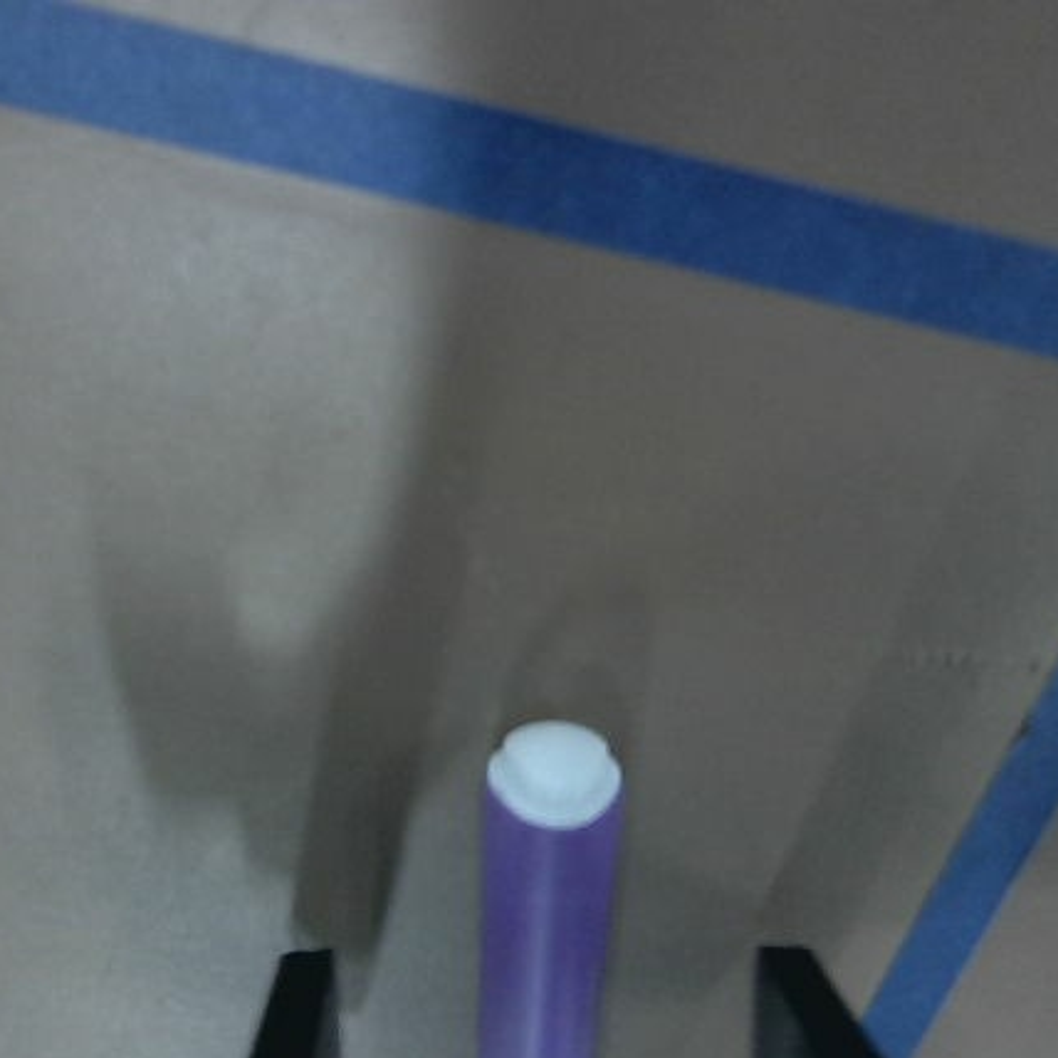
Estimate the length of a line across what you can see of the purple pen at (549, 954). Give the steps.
Real span ≈ 1.5 cm
Edges: (482, 952), (603, 957)
Apparent span = sqrt((603 - 482)^2 + (957 - 952)^2) = 121 px
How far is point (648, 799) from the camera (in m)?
0.141
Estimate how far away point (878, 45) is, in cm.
10.2
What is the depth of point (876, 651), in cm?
13.1
